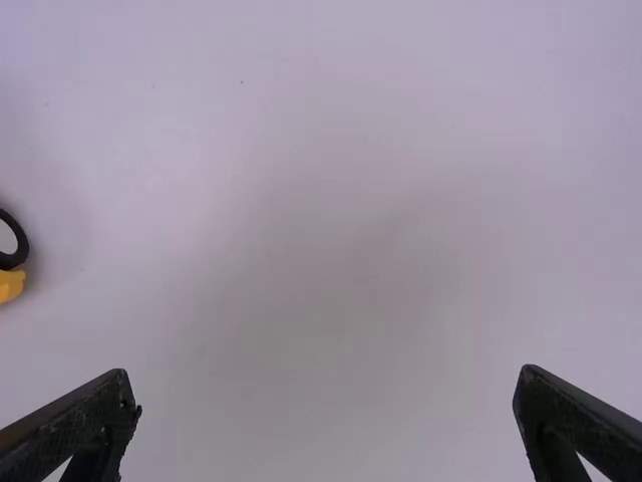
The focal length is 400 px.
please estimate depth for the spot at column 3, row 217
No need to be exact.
Maybe 15 cm.
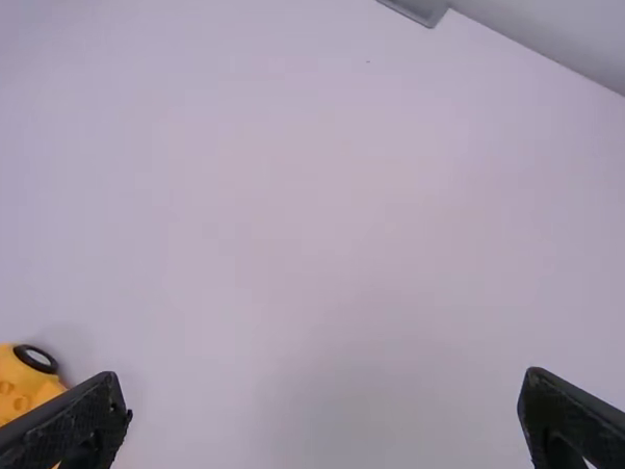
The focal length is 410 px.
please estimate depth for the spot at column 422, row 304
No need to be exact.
Maybe 27 cm.
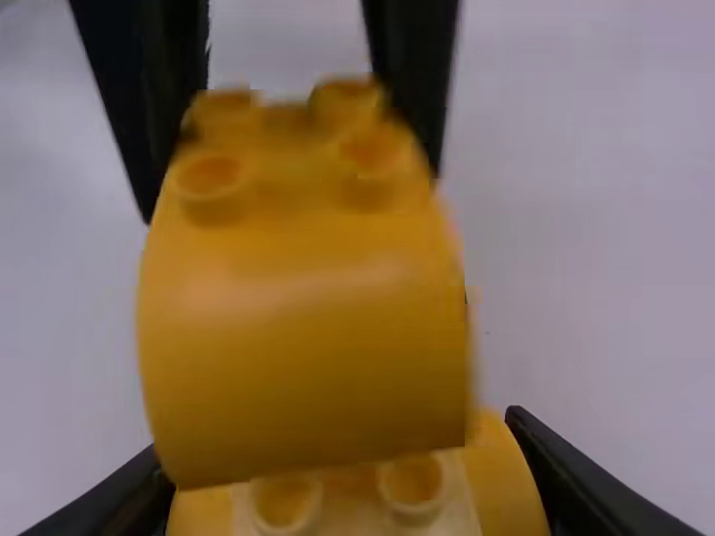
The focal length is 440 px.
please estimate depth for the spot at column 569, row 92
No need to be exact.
Maybe 21 cm.
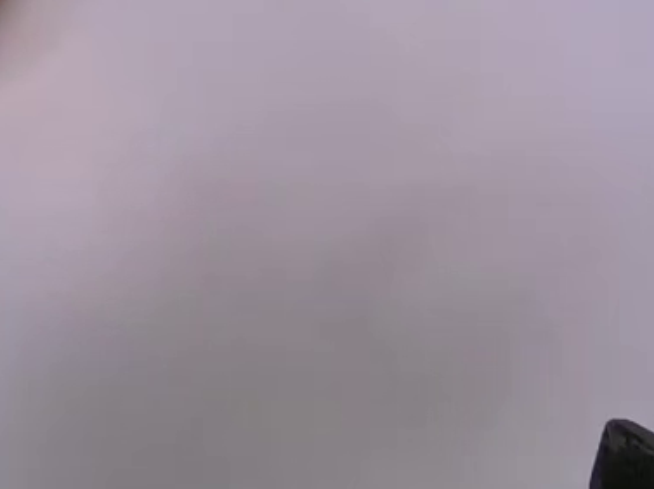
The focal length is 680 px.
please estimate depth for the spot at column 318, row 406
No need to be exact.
Maybe 18 cm.
